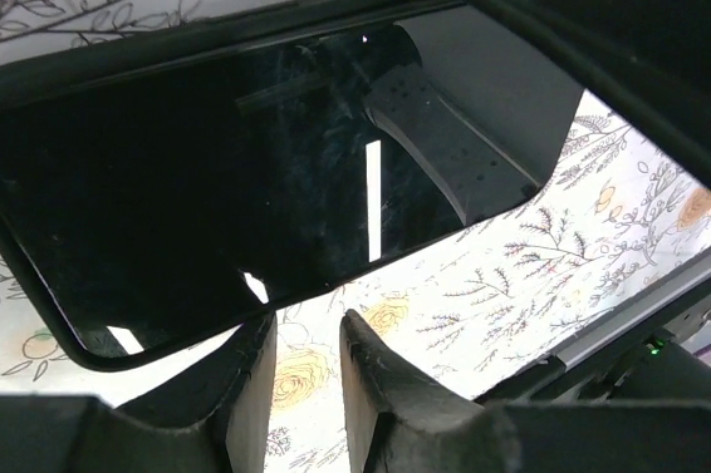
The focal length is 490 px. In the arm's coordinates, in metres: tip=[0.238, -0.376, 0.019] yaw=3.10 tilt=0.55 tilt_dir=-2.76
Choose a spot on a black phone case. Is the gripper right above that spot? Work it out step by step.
Black phone case: pixel (42, 78)
Spot straight below the gripper: (291, 299)
Offset right in the image: about -0.050 m
Offset up in the image: about 0.080 m
Image right, in the arm's axes = (cos(yaw), sin(yaw)) = (cos(3.10), sin(3.10)) = (-0.999, 0.042)
Image up, in the arm's axes = (-sin(yaw), cos(yaw)) = (-0.042, -0.999)
Move = offset right * image right + offset up * image up = -0.050 * (-0.999, 0.042) + 0.080 * (-0.042, -0.999) = (0.047, -0.082) m
Goal = tip + move = (0.238, -0.376) + (0.047, -0.082) = (0.285, -0.458) m
Distance to move = sqrt(0.047^2 + (-0.082)^2) = 0.095 m
Lined up (within 0.02 m)? 0.095 >= 0.02, so no
